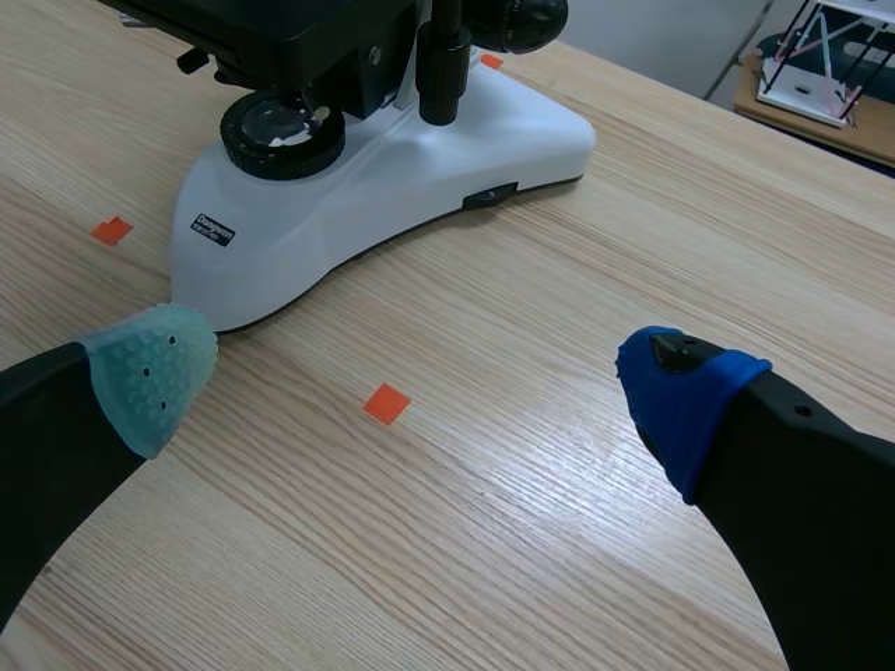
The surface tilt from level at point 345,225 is 88°.
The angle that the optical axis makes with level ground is 58°.
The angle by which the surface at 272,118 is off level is 1°.
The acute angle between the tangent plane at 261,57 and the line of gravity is 3°.
